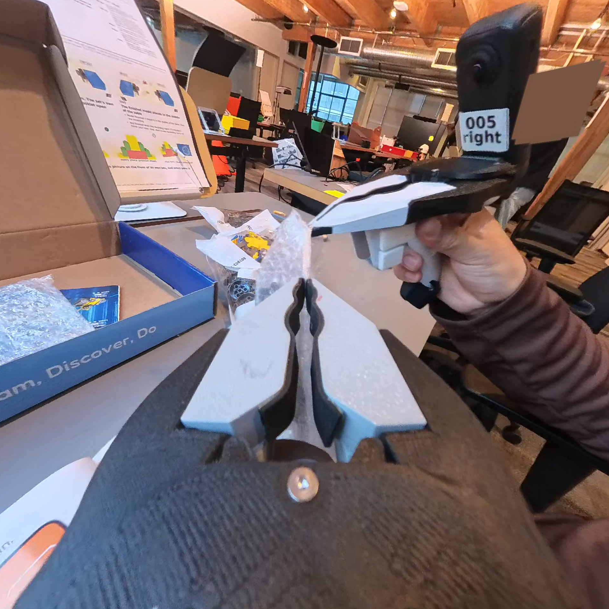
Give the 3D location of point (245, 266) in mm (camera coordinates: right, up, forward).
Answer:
(-88, 57, 383)

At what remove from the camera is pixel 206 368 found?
0.261 feet

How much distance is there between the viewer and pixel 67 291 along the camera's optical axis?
336 millimetres

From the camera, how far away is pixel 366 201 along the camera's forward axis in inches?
6.80

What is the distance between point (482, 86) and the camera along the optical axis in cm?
17.7

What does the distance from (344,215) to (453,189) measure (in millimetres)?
75

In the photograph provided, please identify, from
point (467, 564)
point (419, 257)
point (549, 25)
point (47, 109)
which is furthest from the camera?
point (549, 25)

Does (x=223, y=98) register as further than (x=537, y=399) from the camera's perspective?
Yes

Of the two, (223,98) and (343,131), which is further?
(343,131)

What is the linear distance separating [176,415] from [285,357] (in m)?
0.034

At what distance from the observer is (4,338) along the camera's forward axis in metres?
0.243

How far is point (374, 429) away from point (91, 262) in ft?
1.607

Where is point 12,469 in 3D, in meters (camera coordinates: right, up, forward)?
(-0.211, -0.119, 0.187)

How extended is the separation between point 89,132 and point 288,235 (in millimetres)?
395

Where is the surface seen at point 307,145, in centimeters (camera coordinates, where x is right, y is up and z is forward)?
(1.3, 64.9, 105.0)

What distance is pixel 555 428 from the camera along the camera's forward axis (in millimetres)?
298

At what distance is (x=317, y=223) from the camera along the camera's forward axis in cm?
17.2

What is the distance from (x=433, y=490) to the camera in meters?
0.049

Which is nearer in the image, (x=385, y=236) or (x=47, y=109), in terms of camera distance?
(x=385, y=236)

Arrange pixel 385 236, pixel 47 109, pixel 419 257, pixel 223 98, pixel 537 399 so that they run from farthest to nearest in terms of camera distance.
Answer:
pixel 223 98
pixel 47 109
pixel 537 399
pixel 419 257
pixel 385 236

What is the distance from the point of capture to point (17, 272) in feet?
1.109

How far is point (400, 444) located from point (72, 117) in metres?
0.544

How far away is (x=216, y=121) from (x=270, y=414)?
7.843 ft
